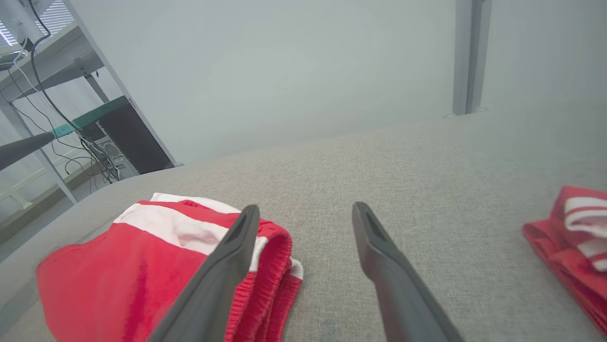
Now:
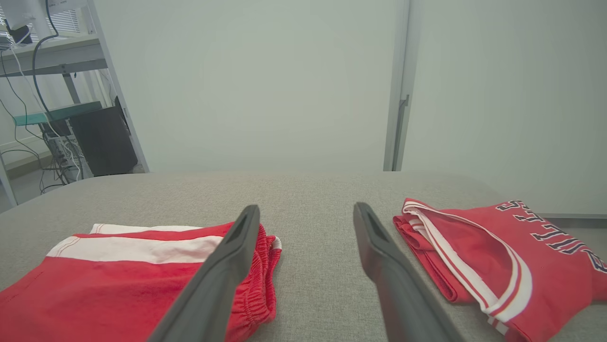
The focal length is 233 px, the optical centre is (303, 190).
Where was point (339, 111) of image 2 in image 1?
[378, 39]
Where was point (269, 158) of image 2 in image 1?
[295, 124]
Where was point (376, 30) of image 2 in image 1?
out of view
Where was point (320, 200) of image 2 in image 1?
[363, 196]
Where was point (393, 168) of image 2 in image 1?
[468, 106]
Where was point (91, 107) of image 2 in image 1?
[116, 104]
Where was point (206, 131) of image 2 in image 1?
[217, 106]
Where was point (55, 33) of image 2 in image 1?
[46, 33]
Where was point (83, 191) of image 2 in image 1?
[88, 208]
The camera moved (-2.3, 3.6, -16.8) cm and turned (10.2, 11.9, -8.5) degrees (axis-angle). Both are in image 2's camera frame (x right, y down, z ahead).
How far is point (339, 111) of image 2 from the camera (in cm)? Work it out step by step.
Same point in image 1: (378, 39)
Lens distortion: small
With the camera's turn undone = (378, 39) rotated by (-10.2, -11.9, 8.5) degrees = (339, 105)
Parallax in y = 105 − 111 = -6 px, too small to triangulate
Estimated depth ≈ 78.2 cm
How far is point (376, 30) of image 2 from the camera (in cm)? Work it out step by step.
Same point in image 1: out of view, so can't triangulate
Estimated depth ≈ 66.8 cm
